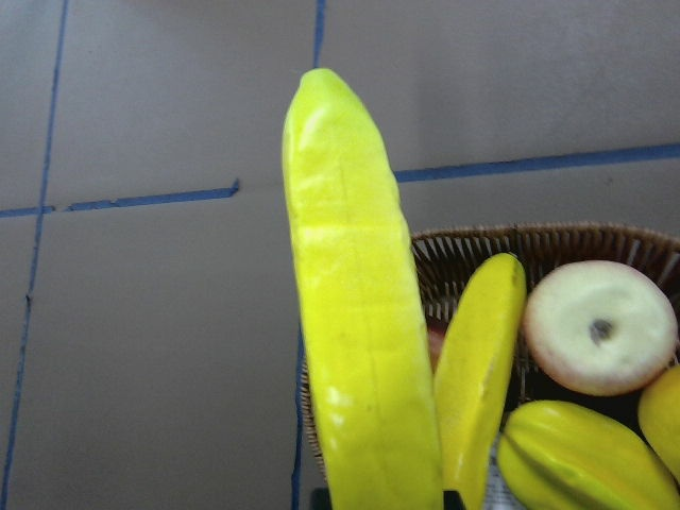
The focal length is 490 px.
Say how far the surface at [213, 306] is from the surface at [607, 199]. Report lengths in centimeters. Leave out the unit.
35.6
Which is more close to camera, the surface at [213, 306] or the surface at [526, 147]?
surface at [526, 147]
Tell me if the surface at [437, 128] is beyond 30cm from the camera. Yes or no?
yes
